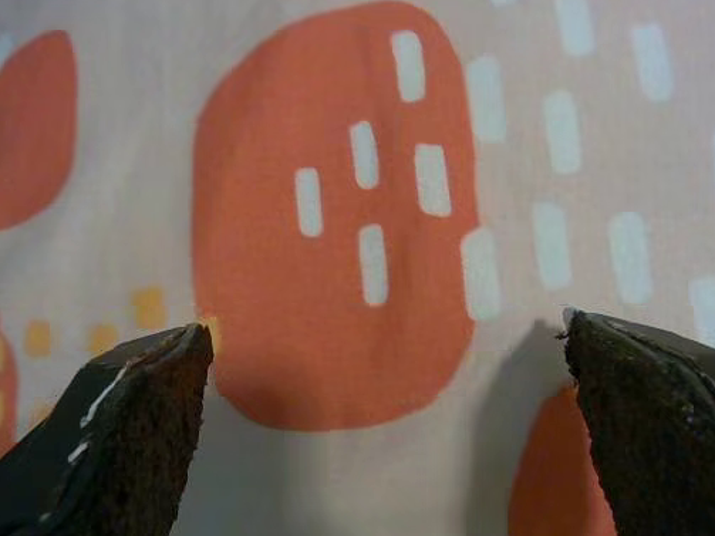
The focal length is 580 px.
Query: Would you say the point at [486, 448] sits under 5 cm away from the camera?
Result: no
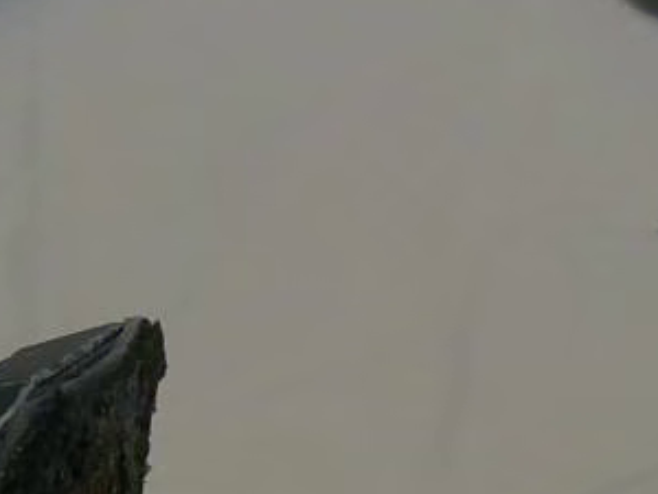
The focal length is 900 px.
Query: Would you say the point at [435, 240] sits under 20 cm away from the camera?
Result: no
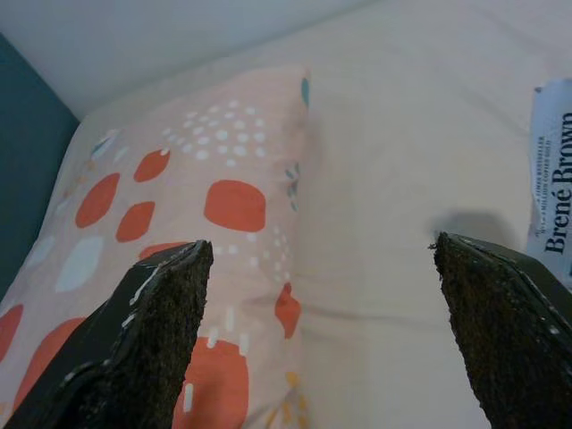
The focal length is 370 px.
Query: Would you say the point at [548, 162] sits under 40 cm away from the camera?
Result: yes
